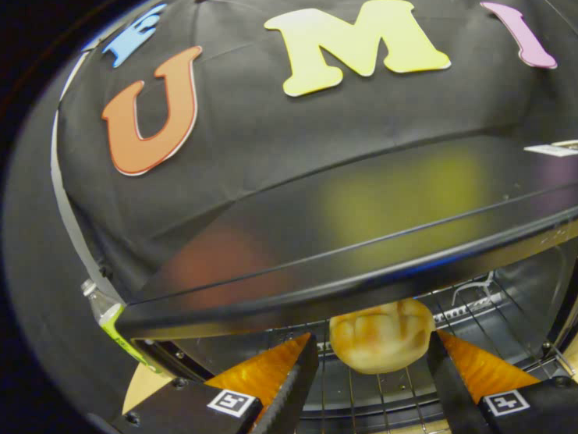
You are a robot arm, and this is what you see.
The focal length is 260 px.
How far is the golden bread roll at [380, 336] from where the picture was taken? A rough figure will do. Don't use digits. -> twelve centimetres
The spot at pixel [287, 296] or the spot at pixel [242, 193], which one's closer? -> the spot at pixel [287, 296]
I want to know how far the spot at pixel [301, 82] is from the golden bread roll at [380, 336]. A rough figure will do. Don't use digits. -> forty-eight centimetres
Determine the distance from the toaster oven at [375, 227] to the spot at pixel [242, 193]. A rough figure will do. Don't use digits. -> forty-one centimetres
